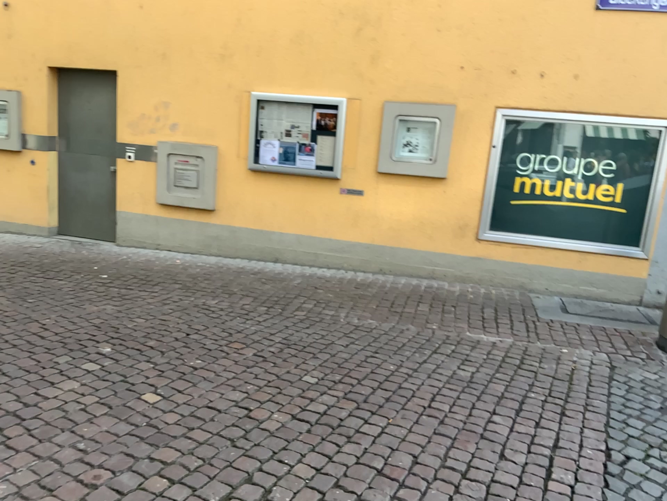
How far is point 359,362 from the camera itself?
347 centimetres

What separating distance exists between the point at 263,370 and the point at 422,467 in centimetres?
122

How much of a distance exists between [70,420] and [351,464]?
131cm

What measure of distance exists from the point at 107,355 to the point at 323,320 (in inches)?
62.5

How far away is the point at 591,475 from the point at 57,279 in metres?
4.47

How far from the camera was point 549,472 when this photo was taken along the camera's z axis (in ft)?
7.81

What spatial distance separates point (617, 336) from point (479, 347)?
1264mm

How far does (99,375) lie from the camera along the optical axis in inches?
120

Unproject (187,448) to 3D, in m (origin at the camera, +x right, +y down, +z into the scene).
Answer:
(-0.61, 0.85, 2.39)

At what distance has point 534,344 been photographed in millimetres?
3984

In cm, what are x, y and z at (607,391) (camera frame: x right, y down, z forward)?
(163, 82, 325)

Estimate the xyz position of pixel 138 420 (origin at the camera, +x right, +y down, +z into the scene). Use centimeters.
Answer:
(-89, 79, 261)

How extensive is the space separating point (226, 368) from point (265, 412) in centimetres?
59

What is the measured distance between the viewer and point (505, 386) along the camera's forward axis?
10.6ft

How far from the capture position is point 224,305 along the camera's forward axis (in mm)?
4512

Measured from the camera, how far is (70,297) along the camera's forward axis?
4.42 meters

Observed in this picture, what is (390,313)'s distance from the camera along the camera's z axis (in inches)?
179

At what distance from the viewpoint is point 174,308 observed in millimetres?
4363
